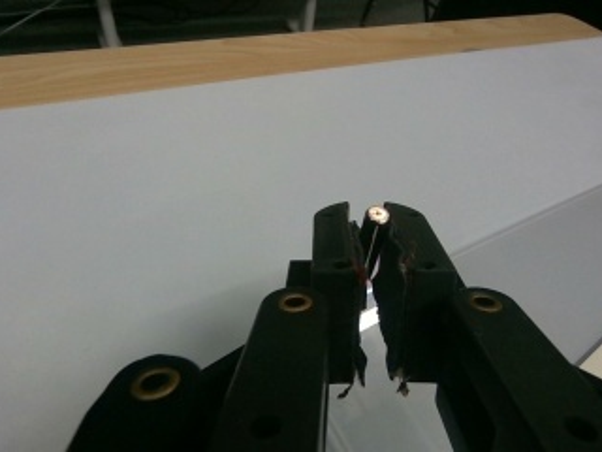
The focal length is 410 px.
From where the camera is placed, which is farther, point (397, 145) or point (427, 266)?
point (397, 145)

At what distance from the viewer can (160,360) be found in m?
0.064

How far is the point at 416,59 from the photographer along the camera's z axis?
1.045 feet

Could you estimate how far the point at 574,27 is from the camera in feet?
1.634

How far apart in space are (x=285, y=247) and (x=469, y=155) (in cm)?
13.4

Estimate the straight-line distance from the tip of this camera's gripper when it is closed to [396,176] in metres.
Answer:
0.114

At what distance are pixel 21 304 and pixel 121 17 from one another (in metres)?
1.900

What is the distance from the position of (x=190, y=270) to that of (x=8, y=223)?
7.5 cm

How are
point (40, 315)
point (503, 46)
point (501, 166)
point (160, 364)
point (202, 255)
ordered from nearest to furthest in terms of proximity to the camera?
1. point (160, 364)
2. point (40, 315)
3. point (202, 255)
4. point (501, 166)
5. point (503, 46)

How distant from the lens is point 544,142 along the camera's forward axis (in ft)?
0.849

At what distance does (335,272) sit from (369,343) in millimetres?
70

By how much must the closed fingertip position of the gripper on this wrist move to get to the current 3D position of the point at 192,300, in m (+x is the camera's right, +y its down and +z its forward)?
(-0.057, 0.025, 0.042)

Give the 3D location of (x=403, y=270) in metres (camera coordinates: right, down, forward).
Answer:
(0.020, 0.009, 0.080)

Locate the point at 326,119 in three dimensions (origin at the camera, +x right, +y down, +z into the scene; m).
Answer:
(0.016, -0.064, 0.245)

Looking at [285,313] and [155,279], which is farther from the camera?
[155,279]

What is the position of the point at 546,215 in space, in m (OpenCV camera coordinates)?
(0.130, -0.006, 0.208)

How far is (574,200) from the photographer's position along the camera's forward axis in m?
0.221

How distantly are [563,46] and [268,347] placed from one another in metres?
0.463

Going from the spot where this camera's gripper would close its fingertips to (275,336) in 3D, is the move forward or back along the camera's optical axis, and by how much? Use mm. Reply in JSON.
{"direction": "back", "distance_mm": 45}

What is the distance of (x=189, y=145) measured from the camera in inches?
8.39

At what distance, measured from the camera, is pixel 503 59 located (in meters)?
0.343

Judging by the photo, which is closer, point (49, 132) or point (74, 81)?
point (49, 132)

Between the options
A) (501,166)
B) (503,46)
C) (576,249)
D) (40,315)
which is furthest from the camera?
(503,46)

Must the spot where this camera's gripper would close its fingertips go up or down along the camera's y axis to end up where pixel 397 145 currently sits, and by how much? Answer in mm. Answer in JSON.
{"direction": "up", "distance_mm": 49}

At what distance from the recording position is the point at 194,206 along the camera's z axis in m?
0.185

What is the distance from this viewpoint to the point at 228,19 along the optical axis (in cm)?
183.3

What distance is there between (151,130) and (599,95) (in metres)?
0.345
